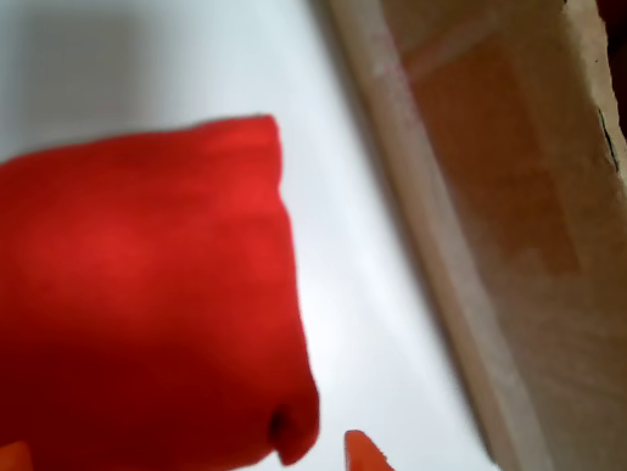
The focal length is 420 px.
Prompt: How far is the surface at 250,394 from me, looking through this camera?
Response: ~117 millimetres

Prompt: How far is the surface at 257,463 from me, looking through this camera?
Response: ~123 millimetres

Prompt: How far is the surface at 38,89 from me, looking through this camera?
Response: ~103 millimetres

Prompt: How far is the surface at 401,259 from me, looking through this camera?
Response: ~133 millimetres

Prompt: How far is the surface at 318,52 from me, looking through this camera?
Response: ~121 millimetres

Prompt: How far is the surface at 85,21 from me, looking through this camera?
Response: ~105 millimetres

